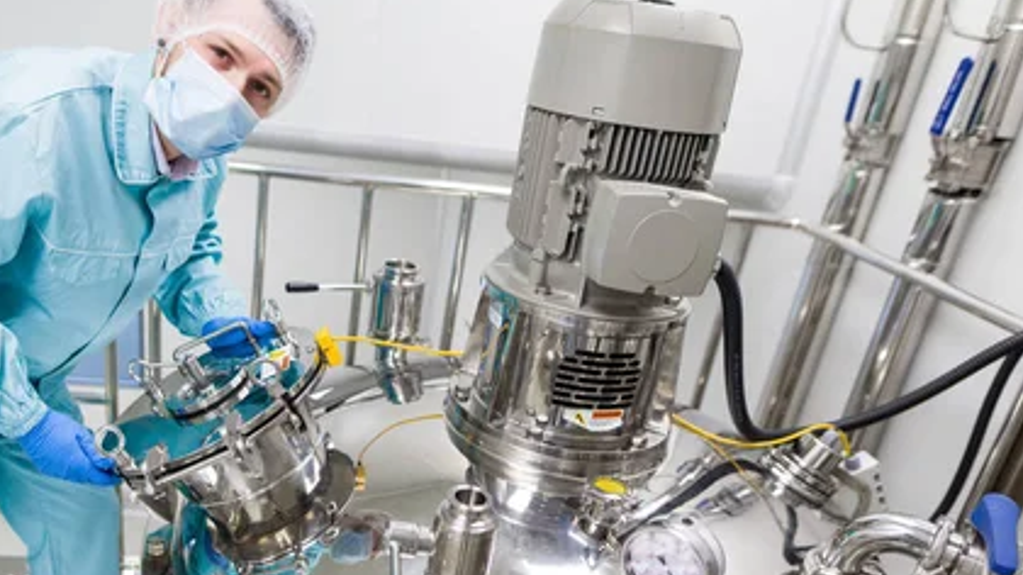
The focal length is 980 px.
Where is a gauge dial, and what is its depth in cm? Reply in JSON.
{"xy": [673, 564], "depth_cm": 112.8}
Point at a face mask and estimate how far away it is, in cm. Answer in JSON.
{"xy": [198, 108], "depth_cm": 144.9}
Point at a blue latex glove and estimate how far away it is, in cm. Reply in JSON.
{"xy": [66, 451], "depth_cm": 152.8}
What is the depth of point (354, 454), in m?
1.417
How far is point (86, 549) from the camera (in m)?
1.896
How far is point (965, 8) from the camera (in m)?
1.998
